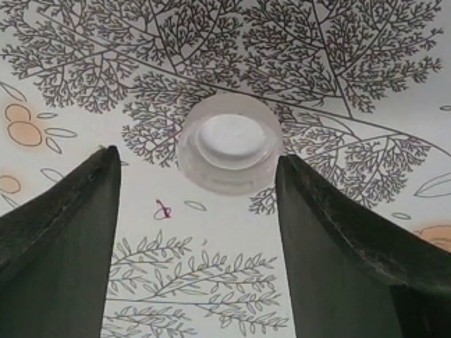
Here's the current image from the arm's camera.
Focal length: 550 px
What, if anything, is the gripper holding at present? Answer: Nothing visible
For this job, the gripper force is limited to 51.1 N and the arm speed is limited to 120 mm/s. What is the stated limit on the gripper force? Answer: The gripper force is limited to 51.1 N.
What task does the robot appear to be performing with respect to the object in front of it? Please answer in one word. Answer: Grasping
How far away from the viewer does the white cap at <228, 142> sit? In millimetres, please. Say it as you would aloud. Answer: One hundred fifty-nine millimetres
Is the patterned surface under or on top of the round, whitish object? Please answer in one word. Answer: Under
